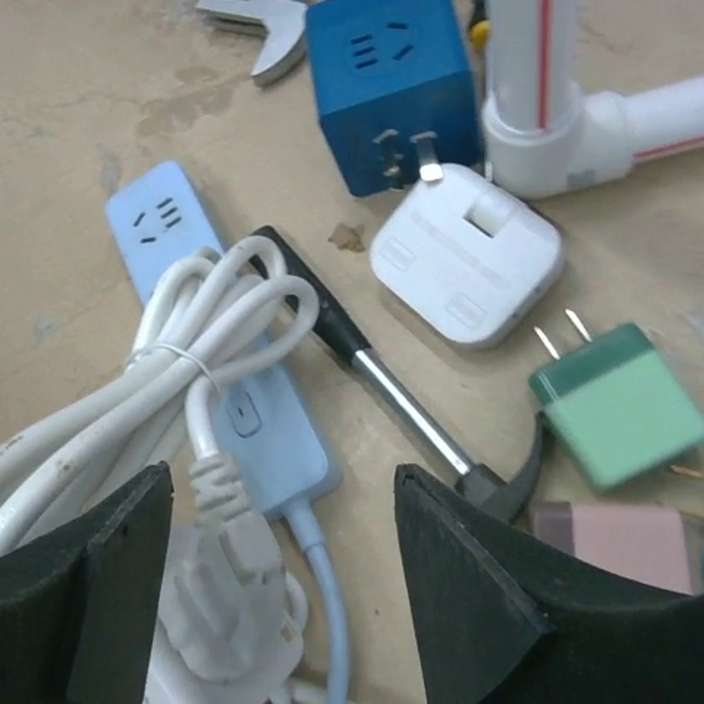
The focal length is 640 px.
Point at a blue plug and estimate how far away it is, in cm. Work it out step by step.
Location: (390, 65)
Opposite edges: (317, 103), (473, 75)
Size in pixels = √((473 − 317)² + (103 − 75)²) = 158 px
Physical size ≈ 5.8 cm
Distance from the camera = focal length × physical size / size in pixels = 640 × 5.8 / 158 = 23.5 cm
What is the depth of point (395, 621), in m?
0.232
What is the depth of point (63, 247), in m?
0.345
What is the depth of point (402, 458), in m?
0.250
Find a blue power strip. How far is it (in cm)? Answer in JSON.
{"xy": [157, 216], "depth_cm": 29.4}
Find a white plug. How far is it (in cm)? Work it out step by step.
Location: (468, 253)
Opposite edges: (400, 205), (530, 306)
Size in pixels = √((530 − 400)² + (306 − 205)²) = 165 px
Physical size ≈ 6.5 cm
Distance from the camera = focal length × physical size / size in pixels = 640 × 6.5 / 165 = 25.2 cm
